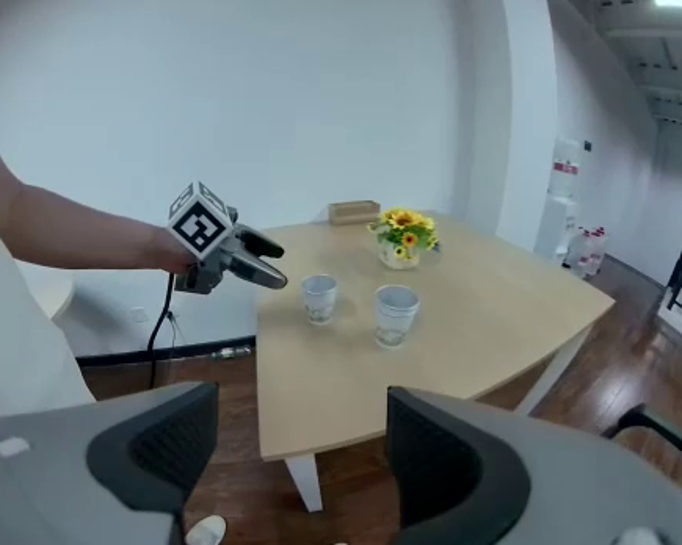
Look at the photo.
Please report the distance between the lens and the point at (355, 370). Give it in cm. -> 38.4 centimeters
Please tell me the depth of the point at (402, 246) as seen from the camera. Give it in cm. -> 62.6 centimeters
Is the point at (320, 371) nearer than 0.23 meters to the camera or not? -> no
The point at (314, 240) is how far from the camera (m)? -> 0.915 meters
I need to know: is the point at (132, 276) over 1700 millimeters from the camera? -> no
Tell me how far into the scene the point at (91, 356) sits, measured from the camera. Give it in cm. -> 101.8 centimeters
